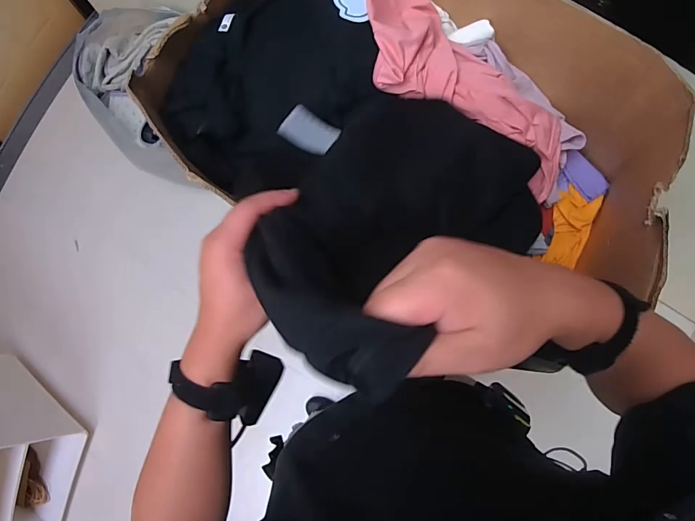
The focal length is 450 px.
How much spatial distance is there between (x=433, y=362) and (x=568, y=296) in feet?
0.285

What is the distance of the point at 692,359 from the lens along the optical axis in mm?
275

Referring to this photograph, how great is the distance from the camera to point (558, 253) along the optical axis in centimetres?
80.6

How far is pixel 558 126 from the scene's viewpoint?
0.665m

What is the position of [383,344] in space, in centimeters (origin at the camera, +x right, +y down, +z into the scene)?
(1.7, 3.9, 20.7)

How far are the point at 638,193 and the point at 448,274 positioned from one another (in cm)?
75.2

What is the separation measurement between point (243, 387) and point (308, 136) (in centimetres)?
33.6

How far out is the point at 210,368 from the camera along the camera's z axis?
13.33 inches

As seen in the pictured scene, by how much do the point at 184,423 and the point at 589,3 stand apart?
27.30 inches

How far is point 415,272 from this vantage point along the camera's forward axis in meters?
0.216

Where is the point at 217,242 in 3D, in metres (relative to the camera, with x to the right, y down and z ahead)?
(-0.100, -0.013, 0.336)

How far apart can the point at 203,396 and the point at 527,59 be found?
28.66 inches

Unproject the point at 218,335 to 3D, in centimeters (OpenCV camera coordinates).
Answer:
(-10.1, 5.8, 33.8)

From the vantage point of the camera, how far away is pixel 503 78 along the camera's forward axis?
2.075 feet

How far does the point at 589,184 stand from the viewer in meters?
0.783

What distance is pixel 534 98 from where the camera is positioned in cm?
70.0

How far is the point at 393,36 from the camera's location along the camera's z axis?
586 mm
